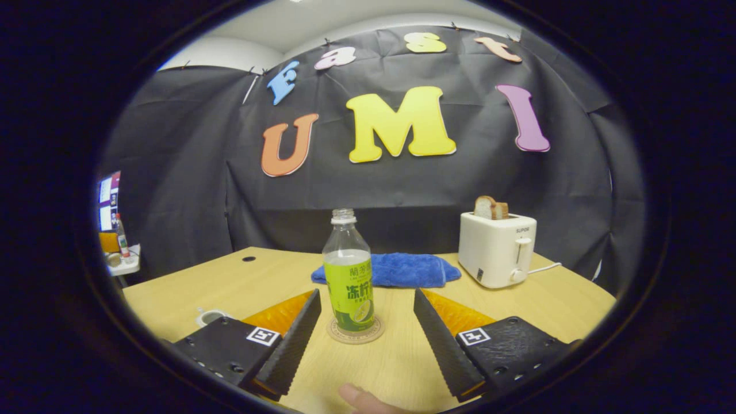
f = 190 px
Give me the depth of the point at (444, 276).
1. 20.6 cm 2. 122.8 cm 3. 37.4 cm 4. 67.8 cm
3
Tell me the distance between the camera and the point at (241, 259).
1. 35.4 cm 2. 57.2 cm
2
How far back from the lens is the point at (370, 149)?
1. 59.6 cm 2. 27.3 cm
1
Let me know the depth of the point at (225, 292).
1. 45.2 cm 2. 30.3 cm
2
